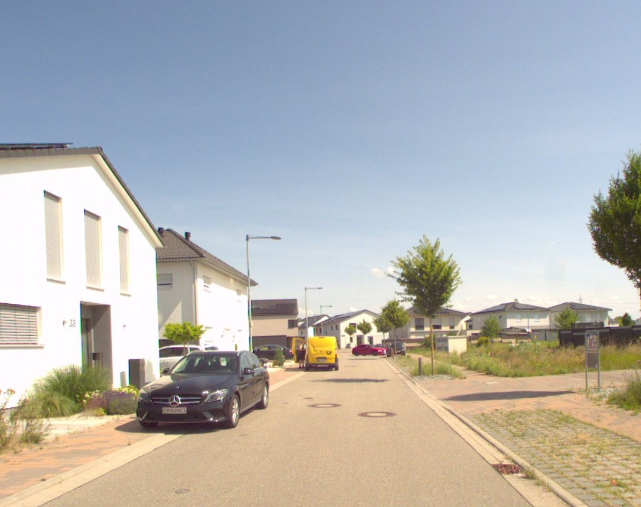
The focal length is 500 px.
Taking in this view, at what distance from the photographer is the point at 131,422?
987 centimetres

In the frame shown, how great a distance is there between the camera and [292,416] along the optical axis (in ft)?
33.7

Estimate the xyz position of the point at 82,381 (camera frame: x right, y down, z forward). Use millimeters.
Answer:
(-5755, 3096, 12172)

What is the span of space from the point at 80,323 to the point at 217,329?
13.9 metres

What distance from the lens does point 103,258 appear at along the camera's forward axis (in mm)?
16490

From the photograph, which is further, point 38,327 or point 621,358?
point 621,358

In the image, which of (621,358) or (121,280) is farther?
(621,358)

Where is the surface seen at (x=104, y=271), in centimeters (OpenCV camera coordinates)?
(-678, 65, 1637)

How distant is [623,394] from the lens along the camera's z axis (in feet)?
32.5

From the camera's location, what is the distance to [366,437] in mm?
7725

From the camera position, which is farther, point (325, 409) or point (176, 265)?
point (176, 265)

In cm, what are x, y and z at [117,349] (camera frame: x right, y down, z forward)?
(-664, 316, 1656)

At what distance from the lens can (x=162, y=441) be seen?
7941mm

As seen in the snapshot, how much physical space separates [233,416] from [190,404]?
847 mm

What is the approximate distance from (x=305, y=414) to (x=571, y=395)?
257 inches

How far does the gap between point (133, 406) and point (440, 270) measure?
1304 centimetres

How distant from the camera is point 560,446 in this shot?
247 inches

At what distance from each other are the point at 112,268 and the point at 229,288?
1488cm

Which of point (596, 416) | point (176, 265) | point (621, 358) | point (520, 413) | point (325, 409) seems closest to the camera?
point (596, 416)

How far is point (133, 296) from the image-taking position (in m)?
18.2

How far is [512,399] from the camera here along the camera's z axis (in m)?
11.6

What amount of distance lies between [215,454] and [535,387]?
10.9m

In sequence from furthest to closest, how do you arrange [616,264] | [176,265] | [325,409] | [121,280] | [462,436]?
[176,265] → [121,280] → [616,264] → [325,409] → [462,436]
